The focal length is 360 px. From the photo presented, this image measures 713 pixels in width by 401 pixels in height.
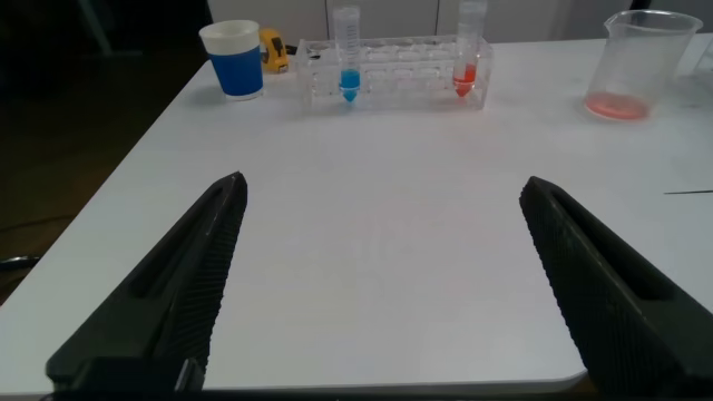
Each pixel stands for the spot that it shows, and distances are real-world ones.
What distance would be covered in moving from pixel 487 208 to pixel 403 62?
0.21 m

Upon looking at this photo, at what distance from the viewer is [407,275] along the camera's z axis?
0.899 ft

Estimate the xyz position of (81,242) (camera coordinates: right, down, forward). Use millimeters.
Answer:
(-239, 38, 318)

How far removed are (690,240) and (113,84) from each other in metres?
2.98

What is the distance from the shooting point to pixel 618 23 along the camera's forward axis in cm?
38.7

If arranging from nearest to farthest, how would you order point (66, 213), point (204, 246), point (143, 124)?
point (204, 246), point (66, 213), point (143, 124)

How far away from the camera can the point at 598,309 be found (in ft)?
0.26

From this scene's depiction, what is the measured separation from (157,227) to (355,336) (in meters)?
0.21

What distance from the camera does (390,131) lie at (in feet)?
1.42

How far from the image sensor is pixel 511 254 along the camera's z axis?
285 millimetres

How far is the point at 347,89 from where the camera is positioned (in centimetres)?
45.5

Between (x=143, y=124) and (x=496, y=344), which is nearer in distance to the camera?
(x=496, y=344)

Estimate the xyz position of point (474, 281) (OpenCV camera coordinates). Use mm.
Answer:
(93, 61, 268)

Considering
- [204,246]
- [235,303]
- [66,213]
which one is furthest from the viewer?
[66,213]

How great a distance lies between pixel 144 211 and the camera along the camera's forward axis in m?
0.34

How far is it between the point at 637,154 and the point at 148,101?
247.6 centimetres

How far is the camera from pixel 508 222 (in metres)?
0.31

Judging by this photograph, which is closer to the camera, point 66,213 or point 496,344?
point 496,344

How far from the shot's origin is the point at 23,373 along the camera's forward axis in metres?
0.23

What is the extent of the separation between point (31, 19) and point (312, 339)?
331.0 cm

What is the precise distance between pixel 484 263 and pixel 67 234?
0.37m

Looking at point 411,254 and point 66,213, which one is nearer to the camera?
point 411,254

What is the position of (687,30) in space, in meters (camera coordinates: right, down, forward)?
(0.344, -0.172, 0.364)
